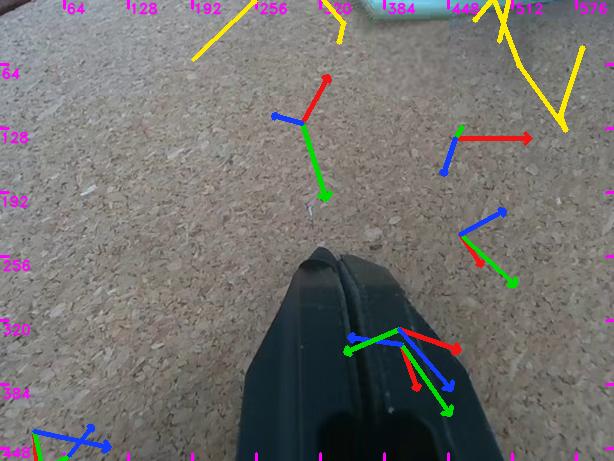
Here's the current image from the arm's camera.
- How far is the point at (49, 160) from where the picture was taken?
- approximately 13.2 cm
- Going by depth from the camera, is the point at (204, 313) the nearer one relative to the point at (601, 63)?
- yes
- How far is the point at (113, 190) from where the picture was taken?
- approximately 12.4 cm
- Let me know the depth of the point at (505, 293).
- approximately 10.3 cm
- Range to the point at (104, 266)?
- approximately 11.0 cm
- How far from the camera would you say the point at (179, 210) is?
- approximately 12.0 cm
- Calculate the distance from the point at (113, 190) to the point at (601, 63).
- approximately 15.6 cm
